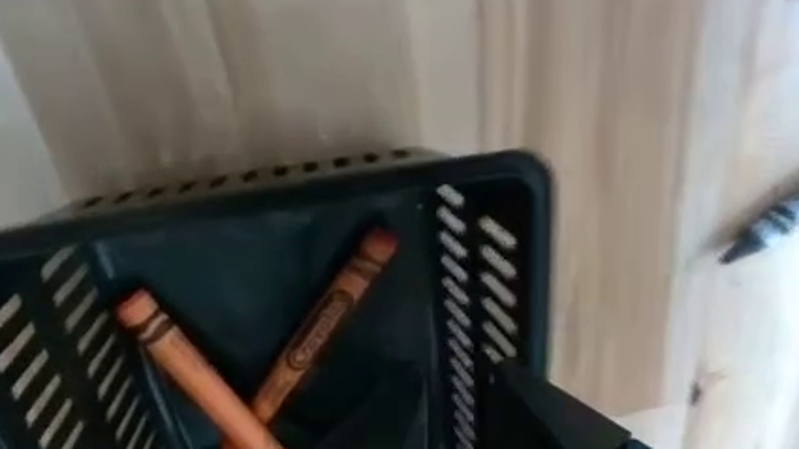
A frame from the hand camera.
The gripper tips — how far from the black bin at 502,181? 4 cm
